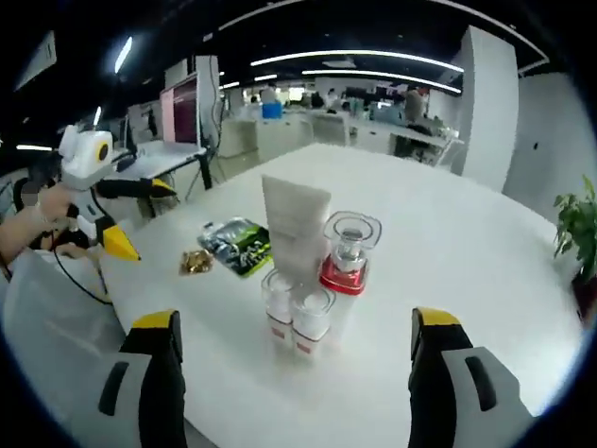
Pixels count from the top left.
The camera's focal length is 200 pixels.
- Quick one: depth of the surface at column 357, row 89? Give it in m.
- 4.17 m
- Check whether the distance from the camera to the surface at column 423, row 136 is below 1 m. (yes/no)
- No
- Distance, the surface at column 401, row 123 to the surface at column 366, row 228? Give it in m.
- 3.90 m
- Tell me the depth offset from the surface at column 211, row 206 to the surface at column 401, row 123. Give it in m.
- 2.50 m
- For this image, determine the depth of the surface at column 366, row 228. Give it in m.
- 0.13 m
